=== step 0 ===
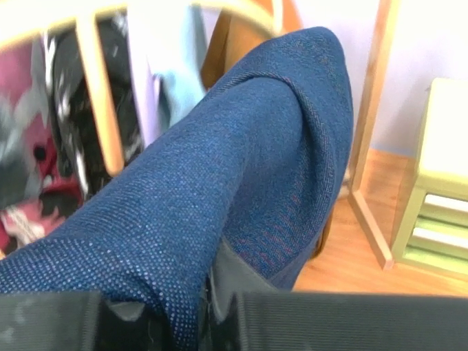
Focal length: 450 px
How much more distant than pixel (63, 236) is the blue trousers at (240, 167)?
4.4 cm
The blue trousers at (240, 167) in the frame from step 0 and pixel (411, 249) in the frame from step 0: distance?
53.6 cm
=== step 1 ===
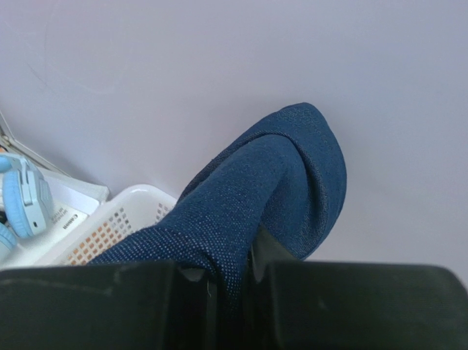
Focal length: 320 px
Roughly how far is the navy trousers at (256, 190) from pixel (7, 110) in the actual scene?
67.6 cm
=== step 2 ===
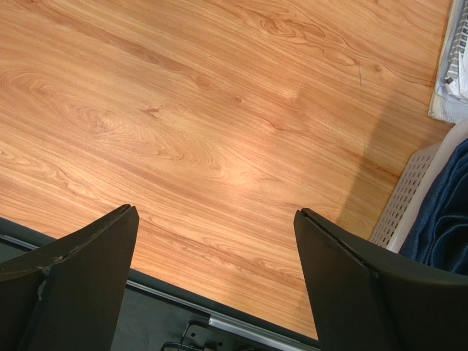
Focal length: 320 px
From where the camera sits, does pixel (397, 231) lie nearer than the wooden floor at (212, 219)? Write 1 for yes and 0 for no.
1
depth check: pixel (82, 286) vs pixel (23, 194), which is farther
pixel (23, 194)
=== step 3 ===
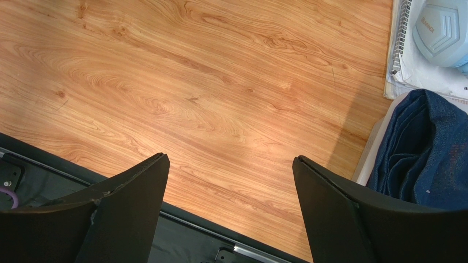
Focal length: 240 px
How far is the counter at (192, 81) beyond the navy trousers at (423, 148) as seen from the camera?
14.1 cm
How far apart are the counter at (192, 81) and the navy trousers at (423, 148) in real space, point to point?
38.0 cm
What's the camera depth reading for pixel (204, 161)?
45.4 cm
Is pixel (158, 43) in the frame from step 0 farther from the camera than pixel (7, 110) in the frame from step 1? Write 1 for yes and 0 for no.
0
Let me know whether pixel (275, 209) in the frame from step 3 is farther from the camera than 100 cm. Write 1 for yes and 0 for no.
0
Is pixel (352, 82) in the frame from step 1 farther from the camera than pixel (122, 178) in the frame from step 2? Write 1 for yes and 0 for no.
0
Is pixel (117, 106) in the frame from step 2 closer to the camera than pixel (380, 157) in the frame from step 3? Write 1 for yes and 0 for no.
0
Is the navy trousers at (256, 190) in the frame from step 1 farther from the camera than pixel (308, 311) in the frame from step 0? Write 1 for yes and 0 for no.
1
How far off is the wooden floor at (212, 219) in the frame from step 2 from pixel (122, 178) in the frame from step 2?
12.8 cm
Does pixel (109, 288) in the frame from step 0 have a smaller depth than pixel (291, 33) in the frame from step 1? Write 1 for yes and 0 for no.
1
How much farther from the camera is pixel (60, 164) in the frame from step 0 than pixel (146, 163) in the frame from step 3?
28.9 cm
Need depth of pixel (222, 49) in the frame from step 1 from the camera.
27.1 cm
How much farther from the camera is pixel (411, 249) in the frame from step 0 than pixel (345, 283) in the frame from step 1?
57.5 cm
